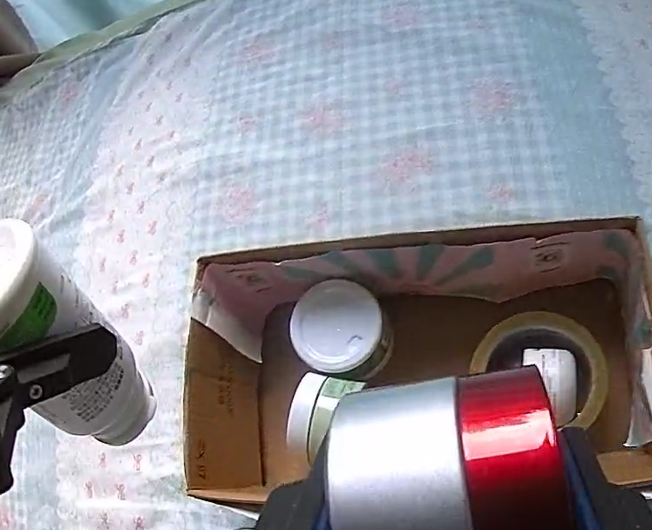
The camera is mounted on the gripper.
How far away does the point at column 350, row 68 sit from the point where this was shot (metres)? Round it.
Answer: Maybe 0.54 m.
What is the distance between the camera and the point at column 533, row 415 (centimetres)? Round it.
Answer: It's roughly 9 cm from the lens.
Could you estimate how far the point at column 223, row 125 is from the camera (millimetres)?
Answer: I'd say 573 mm.
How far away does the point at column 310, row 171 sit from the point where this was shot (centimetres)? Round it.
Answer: The point at column 310, row 171 sits about 50 cm away.
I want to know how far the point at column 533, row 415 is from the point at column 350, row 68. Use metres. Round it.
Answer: Around 0.51 m, point to point.
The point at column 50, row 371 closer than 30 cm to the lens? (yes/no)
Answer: Yes
